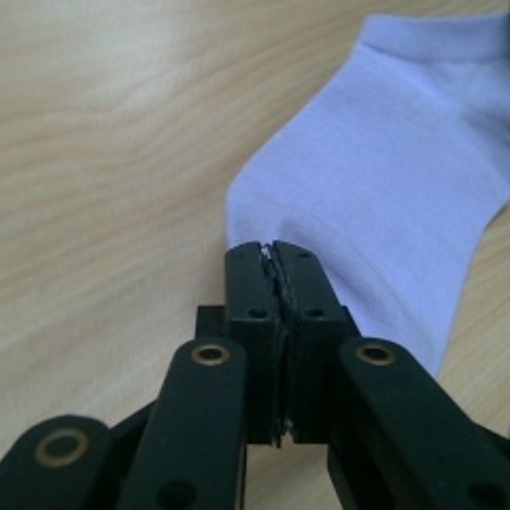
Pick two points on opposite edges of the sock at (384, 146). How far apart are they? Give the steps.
Real size ≈ 8.6 cm
Edge pixels: (310, 105), (497, 210)
Size in the image = √((497 - 310)² + (210 - 105)²) = 214 px
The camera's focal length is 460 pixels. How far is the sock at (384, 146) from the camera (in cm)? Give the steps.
Distance = focal length · real size / size in the image = 460 · 8.6 / 214 = 18.5 cm
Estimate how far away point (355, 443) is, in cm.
7.0
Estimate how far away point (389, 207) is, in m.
0.17
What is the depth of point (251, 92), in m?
0.20
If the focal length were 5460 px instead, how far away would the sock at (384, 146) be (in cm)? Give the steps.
Distance = focal length · real size / size in the image = 5460 · 8.6 / 214 = 219.4 cm
